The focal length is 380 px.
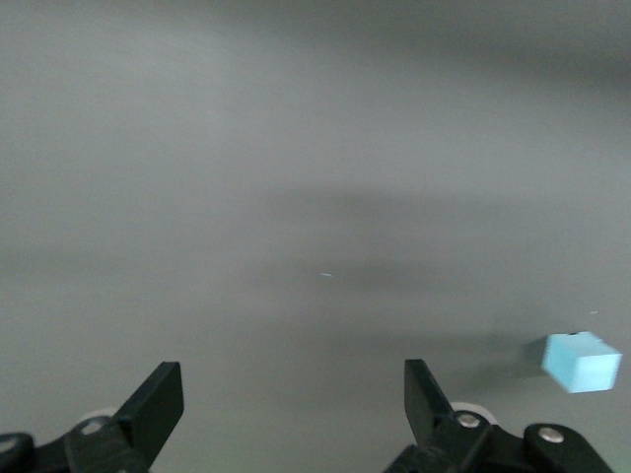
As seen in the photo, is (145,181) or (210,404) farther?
(210,404)

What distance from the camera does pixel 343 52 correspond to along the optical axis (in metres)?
0.419

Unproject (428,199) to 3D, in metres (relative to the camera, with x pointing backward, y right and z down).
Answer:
(-0.479, 0.138, -0.052)

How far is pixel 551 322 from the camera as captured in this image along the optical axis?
555 mm

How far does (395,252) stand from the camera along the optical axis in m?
0.497

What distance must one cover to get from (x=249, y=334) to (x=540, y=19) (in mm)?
517

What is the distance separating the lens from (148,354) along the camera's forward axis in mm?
503

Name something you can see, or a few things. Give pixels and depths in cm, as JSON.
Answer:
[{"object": "blue block", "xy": [581, 361], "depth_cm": 51.8}]

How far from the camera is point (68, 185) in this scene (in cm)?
43.0

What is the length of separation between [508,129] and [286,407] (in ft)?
1.563

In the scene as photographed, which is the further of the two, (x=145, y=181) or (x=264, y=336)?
(x=264, y=336)

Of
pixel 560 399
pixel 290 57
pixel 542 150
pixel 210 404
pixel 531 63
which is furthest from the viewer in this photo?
pixel 560 399

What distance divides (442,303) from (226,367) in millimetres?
309

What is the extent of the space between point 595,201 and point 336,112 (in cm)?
36.8

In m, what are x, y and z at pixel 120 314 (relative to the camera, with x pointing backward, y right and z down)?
(-0.483, -0.251, 0.094)

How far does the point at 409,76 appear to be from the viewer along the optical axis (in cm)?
43.4

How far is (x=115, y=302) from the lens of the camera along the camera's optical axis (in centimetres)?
47.7

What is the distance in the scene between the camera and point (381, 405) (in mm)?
567
